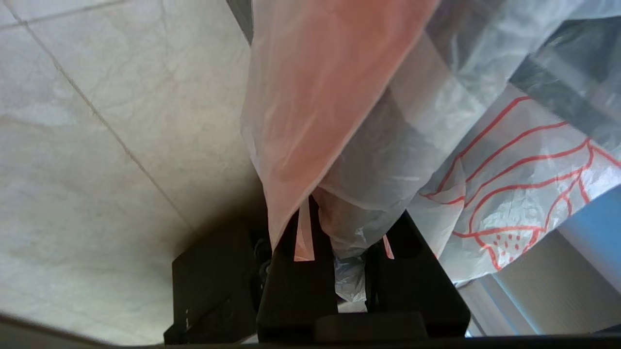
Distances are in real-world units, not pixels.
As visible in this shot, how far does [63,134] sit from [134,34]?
0.155 m

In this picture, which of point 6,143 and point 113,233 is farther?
point 113,233

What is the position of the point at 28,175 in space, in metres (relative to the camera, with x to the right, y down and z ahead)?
(-0.351, -0.002, 0.386)

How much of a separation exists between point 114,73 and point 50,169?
167mm

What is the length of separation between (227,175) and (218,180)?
0.69 inches

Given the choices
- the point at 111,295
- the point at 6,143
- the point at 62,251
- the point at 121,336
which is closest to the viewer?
the point at 6,143

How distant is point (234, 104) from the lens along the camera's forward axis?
411 millimetres

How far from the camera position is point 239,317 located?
1.171 feet

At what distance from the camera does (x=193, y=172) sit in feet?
1.564

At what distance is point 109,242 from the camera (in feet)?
1.748

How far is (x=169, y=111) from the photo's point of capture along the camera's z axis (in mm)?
386

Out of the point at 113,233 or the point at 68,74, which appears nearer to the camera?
the point at 68,74

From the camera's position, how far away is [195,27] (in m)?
0.325

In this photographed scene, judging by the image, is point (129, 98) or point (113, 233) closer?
point (129, 98)

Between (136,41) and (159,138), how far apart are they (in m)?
0.132

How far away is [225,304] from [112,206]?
0.245 m

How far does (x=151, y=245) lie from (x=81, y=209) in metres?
0.149

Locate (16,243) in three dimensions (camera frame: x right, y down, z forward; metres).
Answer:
(-0.436, 0.099, 0.461)

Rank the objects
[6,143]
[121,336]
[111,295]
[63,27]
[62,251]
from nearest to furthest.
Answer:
[63,27], [6,143], [62,251], [111,295], [121,336]

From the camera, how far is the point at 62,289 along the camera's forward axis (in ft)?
1.910

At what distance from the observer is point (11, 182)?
0.386 metres

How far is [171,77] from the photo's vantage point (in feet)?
1.166

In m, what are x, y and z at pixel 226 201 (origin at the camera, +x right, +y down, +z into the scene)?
(-0.149, 0.043, 0.555)
